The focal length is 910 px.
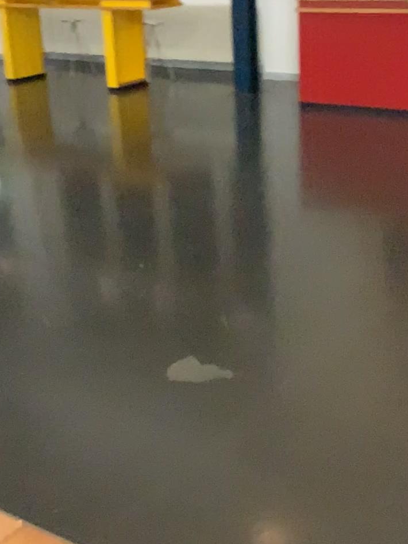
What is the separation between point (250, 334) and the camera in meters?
3.42

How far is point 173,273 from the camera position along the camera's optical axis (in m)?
4.01

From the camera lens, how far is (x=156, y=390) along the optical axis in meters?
3.04

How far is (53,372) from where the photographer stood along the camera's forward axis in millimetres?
3195

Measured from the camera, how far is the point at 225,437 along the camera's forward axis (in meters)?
2.75

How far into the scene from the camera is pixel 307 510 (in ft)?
7.84

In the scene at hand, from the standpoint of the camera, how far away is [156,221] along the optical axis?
466 centimetres

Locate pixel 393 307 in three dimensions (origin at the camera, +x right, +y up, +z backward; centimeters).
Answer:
(75, -14, -358)

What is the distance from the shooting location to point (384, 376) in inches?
120

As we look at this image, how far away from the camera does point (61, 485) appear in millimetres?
2568
